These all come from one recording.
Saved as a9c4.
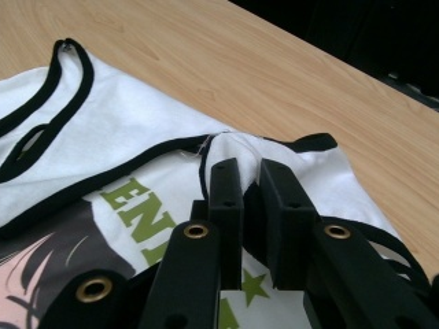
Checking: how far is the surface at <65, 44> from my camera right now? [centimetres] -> 25
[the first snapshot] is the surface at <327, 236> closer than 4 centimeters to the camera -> no
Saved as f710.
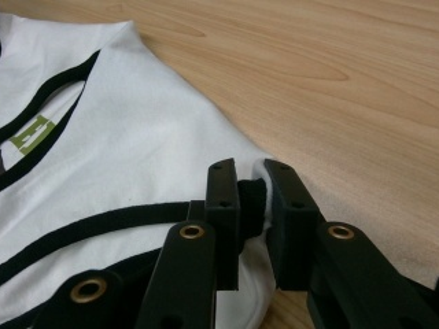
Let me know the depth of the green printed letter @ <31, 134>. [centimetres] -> 18
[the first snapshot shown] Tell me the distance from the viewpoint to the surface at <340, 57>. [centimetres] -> 137
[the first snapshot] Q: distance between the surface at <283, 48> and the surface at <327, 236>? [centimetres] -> 34
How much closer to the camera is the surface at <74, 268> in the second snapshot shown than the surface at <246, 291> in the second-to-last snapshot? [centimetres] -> 5
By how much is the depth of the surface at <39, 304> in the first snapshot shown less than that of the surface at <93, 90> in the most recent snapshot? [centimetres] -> 3
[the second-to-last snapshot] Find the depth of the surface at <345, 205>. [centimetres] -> 18
